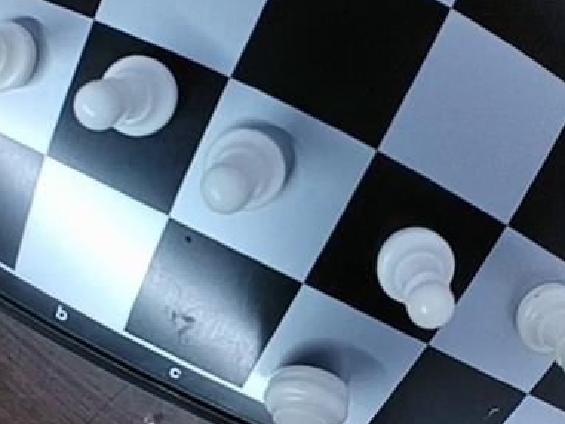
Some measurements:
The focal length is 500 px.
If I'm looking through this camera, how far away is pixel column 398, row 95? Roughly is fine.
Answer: 0.09 metres.
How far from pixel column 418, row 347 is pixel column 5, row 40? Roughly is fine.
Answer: 0.11 metres.
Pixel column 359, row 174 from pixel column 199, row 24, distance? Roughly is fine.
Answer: 0.04 metres.
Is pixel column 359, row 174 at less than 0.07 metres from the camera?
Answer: Nope.
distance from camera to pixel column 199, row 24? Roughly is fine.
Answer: 0.09 metres.
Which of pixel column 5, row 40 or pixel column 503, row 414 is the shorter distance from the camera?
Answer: Pixel column 5, row 40.
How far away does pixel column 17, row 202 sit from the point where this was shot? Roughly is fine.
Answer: 0.11 metres.
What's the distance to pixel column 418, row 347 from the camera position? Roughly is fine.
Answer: 0.11 metres.
